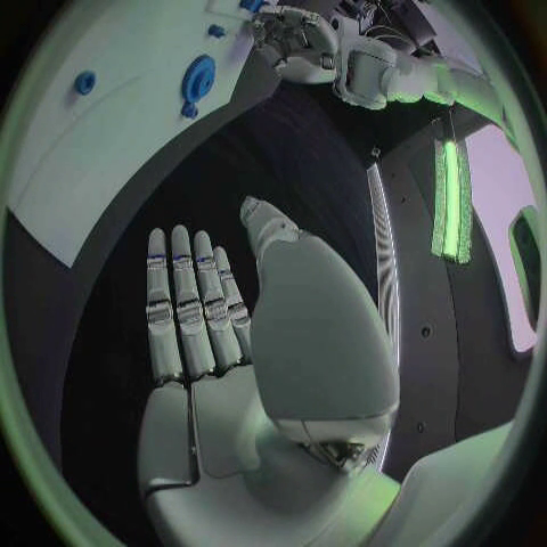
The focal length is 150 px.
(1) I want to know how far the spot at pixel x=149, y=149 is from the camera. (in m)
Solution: I'd estimate 0.147 metres.
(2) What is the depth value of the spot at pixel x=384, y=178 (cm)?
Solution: The depth is 189.1 centimetres.
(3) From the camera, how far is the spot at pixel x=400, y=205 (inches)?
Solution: I'd estimate 60.4 inches.
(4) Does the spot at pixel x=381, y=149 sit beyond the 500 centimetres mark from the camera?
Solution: Nope
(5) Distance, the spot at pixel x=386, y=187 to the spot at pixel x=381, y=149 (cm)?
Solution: Approximately 65.7 centimetres.
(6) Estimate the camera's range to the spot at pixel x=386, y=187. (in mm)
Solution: About 1823 millimetres.
